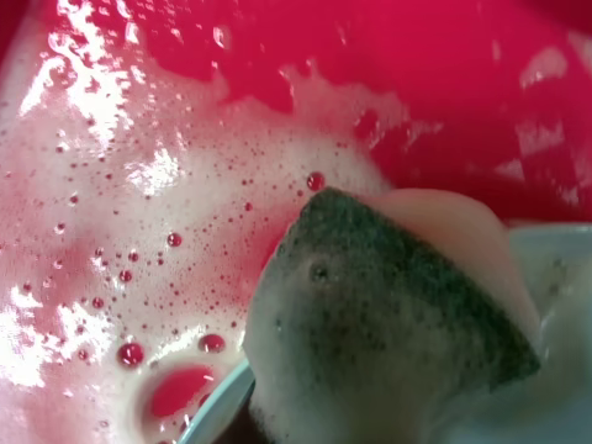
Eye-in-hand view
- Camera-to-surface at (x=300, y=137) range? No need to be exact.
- 10 cm or so.
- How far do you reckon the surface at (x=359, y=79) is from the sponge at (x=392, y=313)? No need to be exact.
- 6 cm
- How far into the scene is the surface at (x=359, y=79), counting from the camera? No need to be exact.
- 10 cm, roughly.
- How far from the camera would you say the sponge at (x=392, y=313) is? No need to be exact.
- About 7 cm from the camera.
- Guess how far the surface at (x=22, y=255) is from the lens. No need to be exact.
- It's 9 cm away.
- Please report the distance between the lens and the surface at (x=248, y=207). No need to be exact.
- Around 10 cm.
